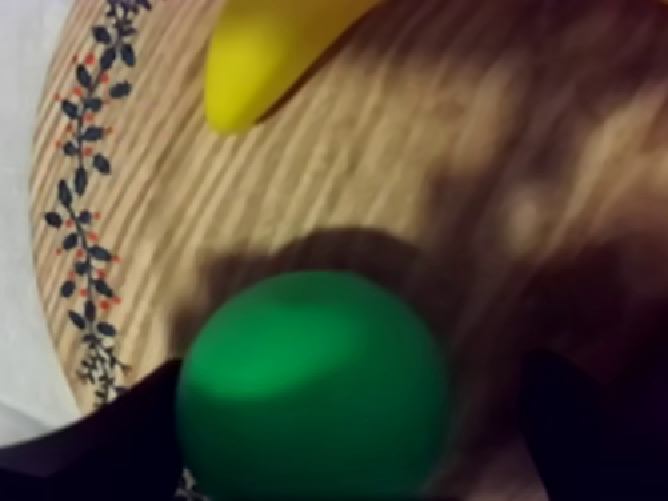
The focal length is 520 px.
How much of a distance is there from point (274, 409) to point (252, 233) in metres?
0.06

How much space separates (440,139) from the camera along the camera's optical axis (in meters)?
0.12

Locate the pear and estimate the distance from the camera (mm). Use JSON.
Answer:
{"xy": [314, 387], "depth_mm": 91}

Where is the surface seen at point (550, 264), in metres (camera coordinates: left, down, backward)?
(-0.054, 0.004, -0.123)

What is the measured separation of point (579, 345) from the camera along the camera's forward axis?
12.6 cm

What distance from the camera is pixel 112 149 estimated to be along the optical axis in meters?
0.14

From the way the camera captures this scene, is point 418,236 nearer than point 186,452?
No

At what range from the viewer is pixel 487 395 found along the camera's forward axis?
0.14 m

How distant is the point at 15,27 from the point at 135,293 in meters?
0.10

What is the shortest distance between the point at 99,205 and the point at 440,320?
0.338 feet

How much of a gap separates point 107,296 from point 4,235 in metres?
0.06

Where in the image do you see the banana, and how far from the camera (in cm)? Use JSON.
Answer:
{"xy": [278, 47], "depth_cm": 10.9}

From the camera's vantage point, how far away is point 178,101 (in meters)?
0.13

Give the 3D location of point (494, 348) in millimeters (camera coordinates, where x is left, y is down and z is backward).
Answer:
(-42, 26, -131)

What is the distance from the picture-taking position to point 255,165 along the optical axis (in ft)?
0.44

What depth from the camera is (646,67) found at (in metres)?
0.11

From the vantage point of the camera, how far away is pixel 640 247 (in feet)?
0.38

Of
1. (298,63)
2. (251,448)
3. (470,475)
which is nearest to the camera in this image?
(251,448)

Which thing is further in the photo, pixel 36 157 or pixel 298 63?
pixel 36 157
